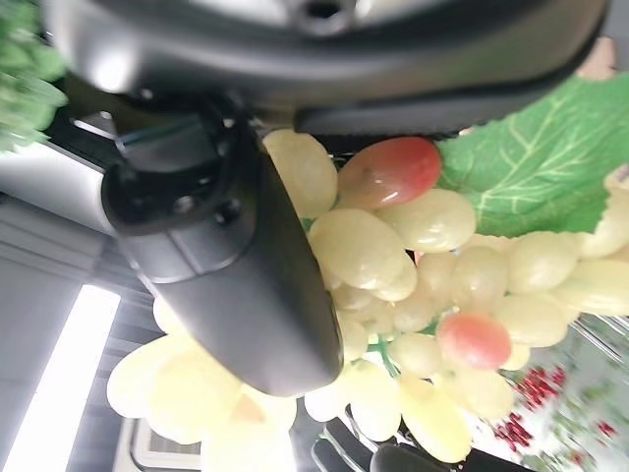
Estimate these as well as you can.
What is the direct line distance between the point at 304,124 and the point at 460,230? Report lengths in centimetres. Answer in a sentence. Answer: It's about 7 cm.
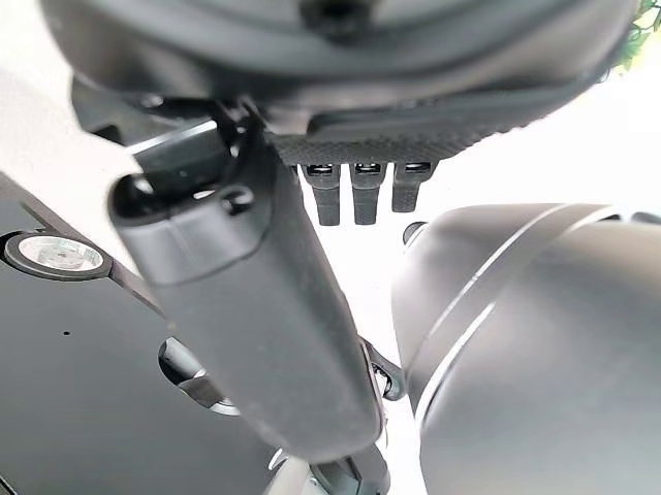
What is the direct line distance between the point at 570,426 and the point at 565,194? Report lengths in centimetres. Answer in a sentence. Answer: It's about 55 cm.
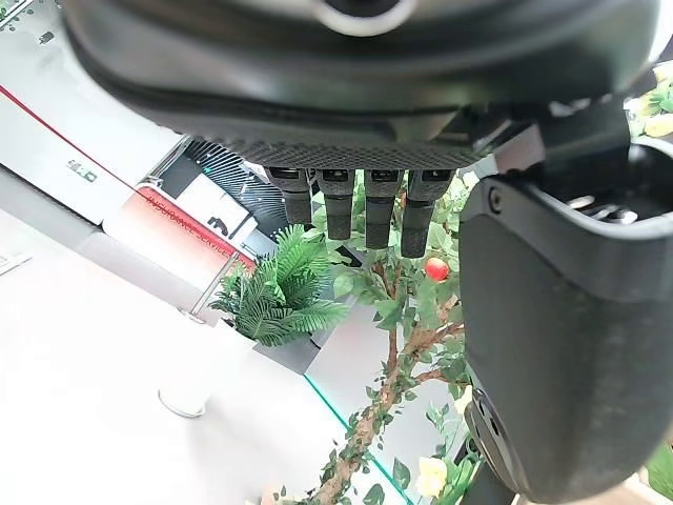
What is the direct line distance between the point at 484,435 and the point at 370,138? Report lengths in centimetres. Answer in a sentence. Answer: It's about 11 cm.
